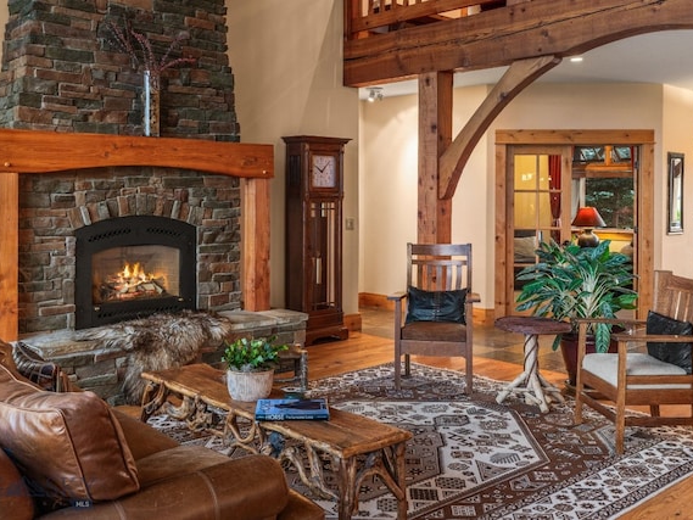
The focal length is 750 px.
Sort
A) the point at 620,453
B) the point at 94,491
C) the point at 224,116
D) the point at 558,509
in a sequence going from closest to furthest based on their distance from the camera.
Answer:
the point at 94,491, the point at 558,509, the point at 620,453, the point at 224,116

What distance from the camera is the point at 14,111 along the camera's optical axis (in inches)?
191

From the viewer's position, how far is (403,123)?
9.02 metres

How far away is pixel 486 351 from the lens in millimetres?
6615

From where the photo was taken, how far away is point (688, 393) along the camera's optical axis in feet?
12.7

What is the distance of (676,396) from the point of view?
12.7 ft

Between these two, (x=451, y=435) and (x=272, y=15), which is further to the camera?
(x=272, y=15)

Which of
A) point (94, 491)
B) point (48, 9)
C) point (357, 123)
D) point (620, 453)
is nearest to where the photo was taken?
point (94, 491)

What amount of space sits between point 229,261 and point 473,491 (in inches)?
127

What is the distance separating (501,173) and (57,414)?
694 centimetres

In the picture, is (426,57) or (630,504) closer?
(630,504)

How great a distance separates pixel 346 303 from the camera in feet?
24.2

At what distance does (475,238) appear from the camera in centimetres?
833

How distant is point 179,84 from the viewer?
5.62m

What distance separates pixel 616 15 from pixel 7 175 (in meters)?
4.15

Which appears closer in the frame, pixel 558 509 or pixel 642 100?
pixel 558 509

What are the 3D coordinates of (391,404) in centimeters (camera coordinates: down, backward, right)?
(92, -476, 29)

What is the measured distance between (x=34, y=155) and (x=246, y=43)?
7.92 ft

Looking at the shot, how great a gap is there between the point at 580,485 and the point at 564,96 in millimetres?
5564

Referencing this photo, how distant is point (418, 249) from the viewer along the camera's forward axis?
569cm

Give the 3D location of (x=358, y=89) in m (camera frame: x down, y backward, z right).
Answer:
(-1.73, -7.60, 0.12)

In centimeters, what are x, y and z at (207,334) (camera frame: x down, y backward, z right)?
(51, -516, -96)

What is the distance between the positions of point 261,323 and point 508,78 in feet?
8.78
